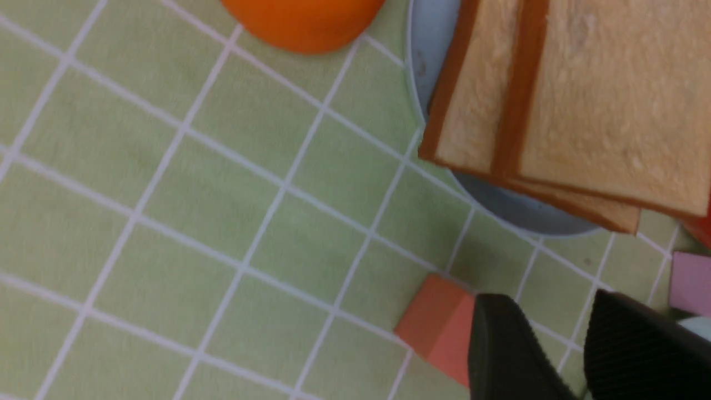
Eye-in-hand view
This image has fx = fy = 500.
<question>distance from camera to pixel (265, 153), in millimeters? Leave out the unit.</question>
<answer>226</answer>
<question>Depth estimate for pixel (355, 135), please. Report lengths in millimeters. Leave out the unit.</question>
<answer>242</answer>
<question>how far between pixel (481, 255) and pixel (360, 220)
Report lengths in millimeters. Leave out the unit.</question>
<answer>75</answer>
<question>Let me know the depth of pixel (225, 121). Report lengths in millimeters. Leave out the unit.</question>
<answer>218</answer>
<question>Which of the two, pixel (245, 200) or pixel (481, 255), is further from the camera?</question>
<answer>pixel (481, 255)</answer>
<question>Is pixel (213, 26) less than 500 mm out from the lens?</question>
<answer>yes</answer>
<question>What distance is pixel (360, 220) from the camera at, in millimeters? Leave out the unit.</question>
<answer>245</answer>
